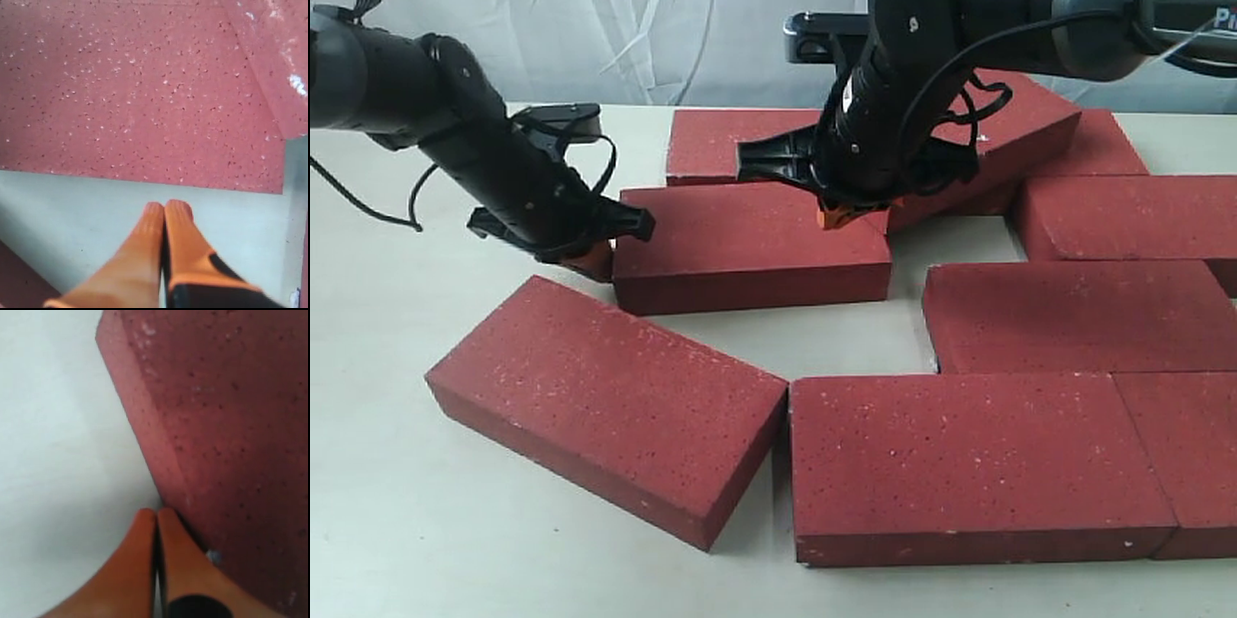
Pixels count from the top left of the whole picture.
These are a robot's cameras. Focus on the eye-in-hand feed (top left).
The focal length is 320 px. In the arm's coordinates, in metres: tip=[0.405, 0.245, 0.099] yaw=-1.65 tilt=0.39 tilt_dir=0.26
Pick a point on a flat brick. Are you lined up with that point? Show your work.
Flat brick: pixel (124, 96)
Where the gripper would land: (185, 185)
Gap right in the image ≈ -0.036 m
Gap up in the image ≈ 0.059 m
Image right, in the arm's axes = (cos(yaw), sin(yaw)) = (cos(-1.65), sin(-1.65)) = (-0.079, -0.997)
Image up, in the arm's axes = (-sin(yaw), cos(yaw)) = (0.997, -0.079)
Move = gap right × image right + gap up × image up = -0.036 × (-0.079, -0.997) + 0.059 × (0.997, -0.079) = (0.062, 0.031) m
Target = tip + move = (0.405, 0.245) + (0.062, 0.031) = (0.467, 0.276) m
Distance to move = √(0.062² + 0.031²) = 0.069 m
Lined up (within 0.02 m)? 0.069 ≥ 0.02, so no
